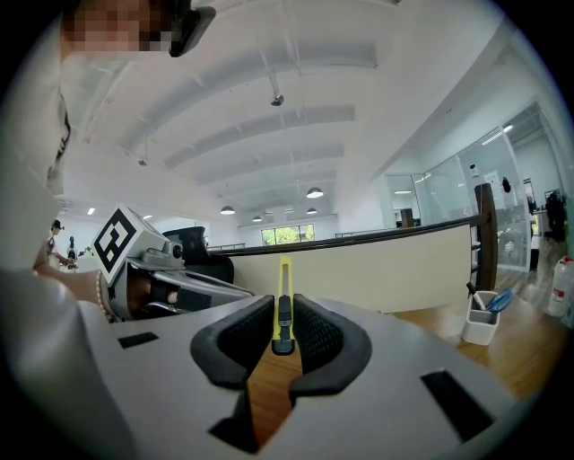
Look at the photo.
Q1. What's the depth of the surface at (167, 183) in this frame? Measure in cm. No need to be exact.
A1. approx. 354 cm

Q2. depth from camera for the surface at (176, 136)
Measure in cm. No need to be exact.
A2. approx. 240 cm

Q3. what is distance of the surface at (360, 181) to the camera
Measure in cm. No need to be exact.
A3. approx. 327 cm

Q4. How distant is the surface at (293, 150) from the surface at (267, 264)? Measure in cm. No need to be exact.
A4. approx. 391 cm

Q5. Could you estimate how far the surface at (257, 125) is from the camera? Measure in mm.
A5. approx. 2715 mm

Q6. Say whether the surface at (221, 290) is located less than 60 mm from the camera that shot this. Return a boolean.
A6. false

